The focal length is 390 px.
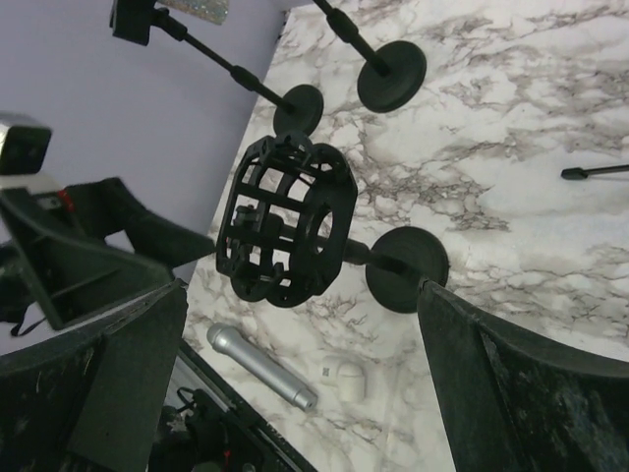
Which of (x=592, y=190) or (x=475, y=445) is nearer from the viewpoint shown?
(x=475, y=445)

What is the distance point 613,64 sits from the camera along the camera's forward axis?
39.5cm

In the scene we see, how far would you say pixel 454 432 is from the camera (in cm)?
11.1

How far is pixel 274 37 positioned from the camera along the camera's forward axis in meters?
0.830

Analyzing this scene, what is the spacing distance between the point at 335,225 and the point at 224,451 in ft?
1.764

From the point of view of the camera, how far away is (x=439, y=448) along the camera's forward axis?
42.0cm

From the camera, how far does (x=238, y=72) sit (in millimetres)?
579

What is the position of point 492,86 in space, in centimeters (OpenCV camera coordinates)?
(21.7, -18.8, 47.3)

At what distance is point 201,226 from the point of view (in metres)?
0.822

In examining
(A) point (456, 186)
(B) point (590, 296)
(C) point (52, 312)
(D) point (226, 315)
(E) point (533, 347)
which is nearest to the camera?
(E) point (533, 347)

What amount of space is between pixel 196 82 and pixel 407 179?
470 millimetres

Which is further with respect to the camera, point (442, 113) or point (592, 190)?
point (442, 113)

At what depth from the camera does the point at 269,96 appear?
0.631m

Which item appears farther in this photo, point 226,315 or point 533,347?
point 226,315

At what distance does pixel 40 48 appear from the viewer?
1.861 feet

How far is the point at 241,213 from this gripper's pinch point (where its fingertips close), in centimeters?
10.7

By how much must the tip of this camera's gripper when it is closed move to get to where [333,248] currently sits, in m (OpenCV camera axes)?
(0.016, -0.014, 0.072)

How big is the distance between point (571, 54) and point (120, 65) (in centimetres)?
65.8

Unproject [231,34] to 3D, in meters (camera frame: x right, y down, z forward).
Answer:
(-0.171, -0.405, 0.763)

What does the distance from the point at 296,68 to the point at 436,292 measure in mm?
694

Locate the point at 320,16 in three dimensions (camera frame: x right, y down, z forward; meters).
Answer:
(0.007, -0.415, 0.716)

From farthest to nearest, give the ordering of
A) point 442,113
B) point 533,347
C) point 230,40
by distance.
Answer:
point 230,40 → point 442,113 → point 533,347

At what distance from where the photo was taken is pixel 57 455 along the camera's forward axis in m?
0.075

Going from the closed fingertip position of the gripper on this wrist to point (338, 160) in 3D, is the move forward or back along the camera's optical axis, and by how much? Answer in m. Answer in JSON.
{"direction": "forward", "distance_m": 0.073}

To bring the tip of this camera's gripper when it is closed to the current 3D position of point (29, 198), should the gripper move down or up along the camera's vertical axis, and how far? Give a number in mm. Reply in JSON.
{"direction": "up", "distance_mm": 46}

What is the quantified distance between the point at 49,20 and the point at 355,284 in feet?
1.952
